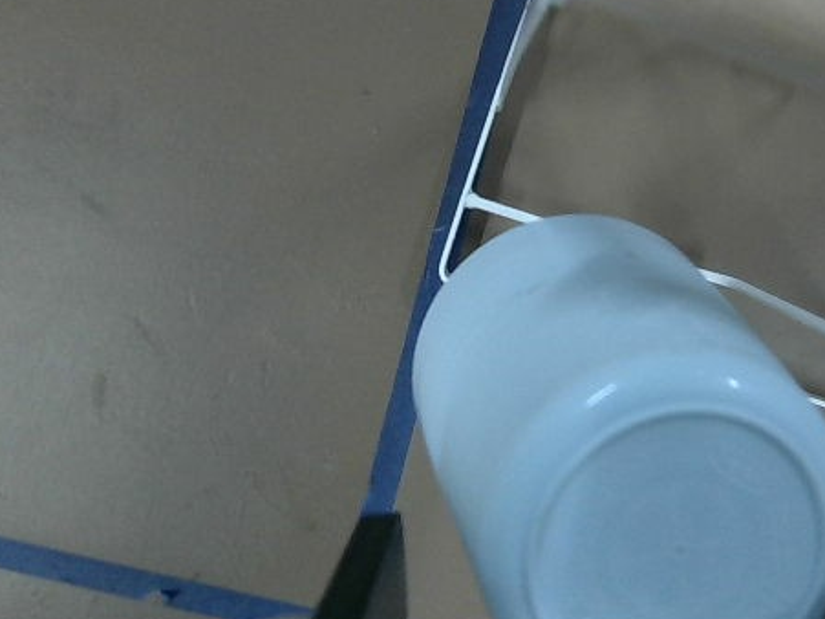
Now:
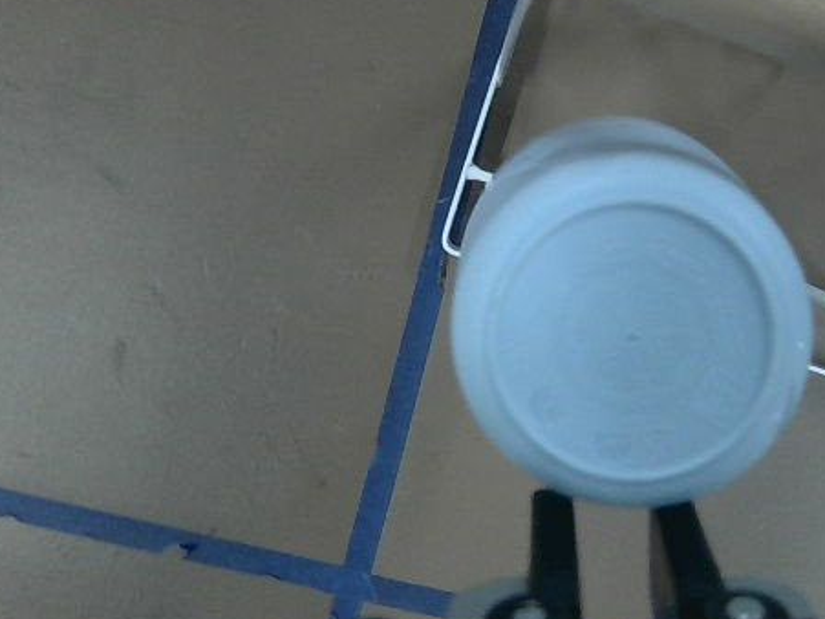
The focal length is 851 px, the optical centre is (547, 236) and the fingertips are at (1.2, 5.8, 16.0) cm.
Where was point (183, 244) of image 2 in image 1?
[169, 274]
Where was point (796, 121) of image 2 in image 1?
[807, 148]
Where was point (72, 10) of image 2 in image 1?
[56, 30]
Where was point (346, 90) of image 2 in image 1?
[341, 114]
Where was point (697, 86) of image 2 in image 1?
[705, 112]
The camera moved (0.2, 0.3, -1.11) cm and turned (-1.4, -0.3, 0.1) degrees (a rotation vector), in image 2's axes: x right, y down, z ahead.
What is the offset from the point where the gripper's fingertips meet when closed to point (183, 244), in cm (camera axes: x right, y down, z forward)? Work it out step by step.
In image 1: (169, 274)
Lens distortion: small
Without the rotation = (169, 274) rotated by (1.4, 0.3, -0.1) degrees = (175, 254)
Disparity in y = 254 - 244 = 10 px
Pixels from centre = 254 - 236 = 18 px
Depth = (focal length * move down - pixels from centre * move ahead) / disparity = (851 * 0.3 - 18 * (-1.11)) / 10 = (255.3 - (-19.98)) / 10 = 275.28 / 10 = 27.5 cm
Right of the camera = (x - centre x) * depth / focal length = (183 - 547) * 27.5 / 851 = -11.8 cm
Down from the camera = (y - centre y) * depth / focal length = (244 - 236) * 27.5 / 851 = 0.3 cm
From the fingertips = (right, down, depth) - fingertips = (-11.8, 0.3, 27.5) - (1.2, 5.8, 16.0) = (-13.0, -5.5, 11.5) cm
Between the fingers? no
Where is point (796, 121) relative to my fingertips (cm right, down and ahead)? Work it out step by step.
In image 1: (807, 148)
Lens distortion: small
Without the rotation = (807, 148) rotated by (1.4, 0.3, -0.1) degrees = (812, 126)
Disparity in x = 812 - 796 = 16 px
Pixels from centre = 812 - 547 = 265 px
Depth = (focal length * move right - pixels from centre * move ahead) / disparity = (851 * 0.2 - 265 * (-1.11)) / 16 = (170.2 - (-294.15)) / 16 = 464.35 / 16 = 29.0 cm
Right of the camera = (x - centre x) * depth / focal length = (796 - 547) * 29.0 / 851 = 8.5 cm
Down from the camera = (y - centre y) * depth / focal length = (121 - 236) * 29.0 / 851 = -3.9 cm
From the fingertips = (right, down, depth) - fingertips = (8.5, -3.9, 29.0) - (1.2, 5.8, 16.0) = (7.3, -9.7, 13.0) cm
Between the fingers? no
